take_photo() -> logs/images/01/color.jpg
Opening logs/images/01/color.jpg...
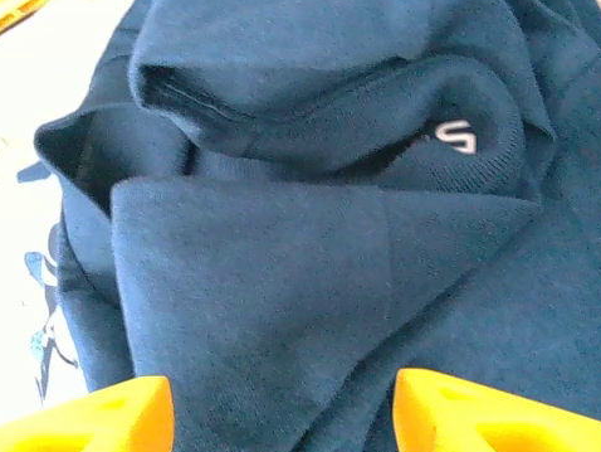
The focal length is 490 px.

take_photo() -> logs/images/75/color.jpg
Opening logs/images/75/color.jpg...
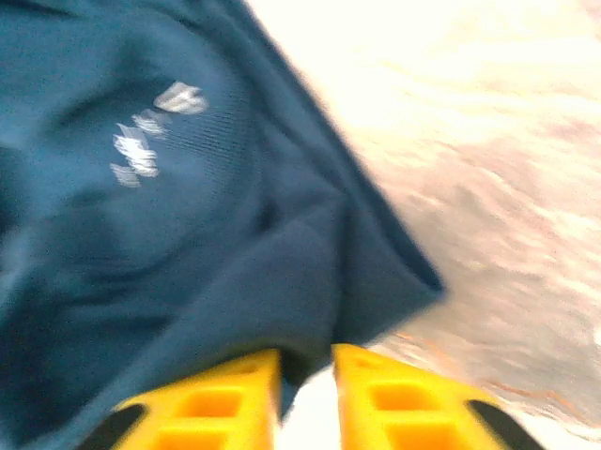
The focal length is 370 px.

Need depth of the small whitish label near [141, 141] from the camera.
0.114 meters.

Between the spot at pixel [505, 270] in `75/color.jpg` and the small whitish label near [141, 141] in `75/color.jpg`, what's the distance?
0.112 meters.

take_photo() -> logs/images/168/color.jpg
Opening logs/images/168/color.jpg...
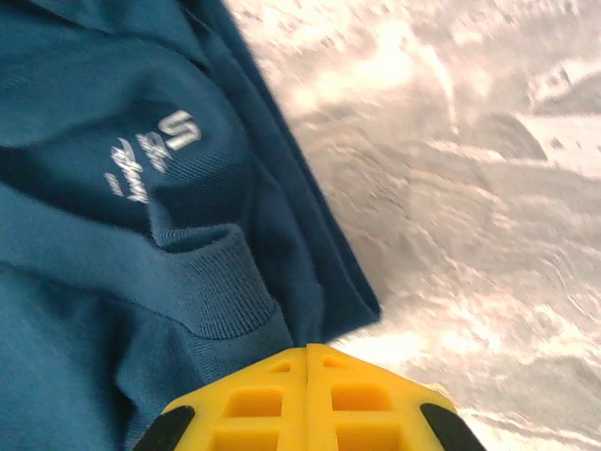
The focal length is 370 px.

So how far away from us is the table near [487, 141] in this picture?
0.122 meters.

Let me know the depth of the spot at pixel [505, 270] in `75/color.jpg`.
0.095 meters.

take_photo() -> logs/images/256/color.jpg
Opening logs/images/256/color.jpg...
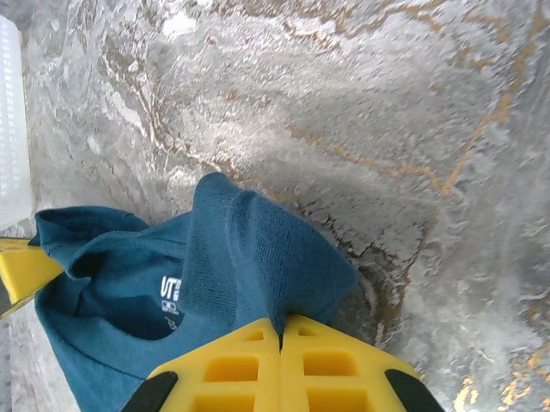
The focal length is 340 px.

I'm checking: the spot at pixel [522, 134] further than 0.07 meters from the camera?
Yep.

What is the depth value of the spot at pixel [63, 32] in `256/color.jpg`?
0.358 meters.

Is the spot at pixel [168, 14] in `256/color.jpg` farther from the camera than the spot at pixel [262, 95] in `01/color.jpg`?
Yep.

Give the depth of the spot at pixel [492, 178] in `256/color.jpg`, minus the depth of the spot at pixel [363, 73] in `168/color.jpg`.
-0.026 meters.

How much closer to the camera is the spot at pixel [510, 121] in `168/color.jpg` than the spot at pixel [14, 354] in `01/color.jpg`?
0.199 meters.

